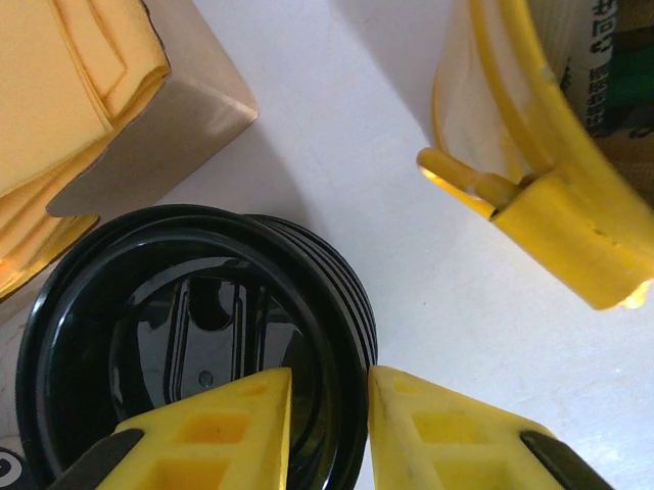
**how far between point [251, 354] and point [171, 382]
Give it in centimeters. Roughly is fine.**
3 cm.

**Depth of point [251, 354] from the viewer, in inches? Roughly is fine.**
4 in.

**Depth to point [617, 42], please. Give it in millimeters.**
78 mm.

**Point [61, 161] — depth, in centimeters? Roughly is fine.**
11 cm.

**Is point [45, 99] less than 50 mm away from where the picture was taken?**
Nope.

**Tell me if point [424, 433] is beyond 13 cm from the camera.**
Nope.

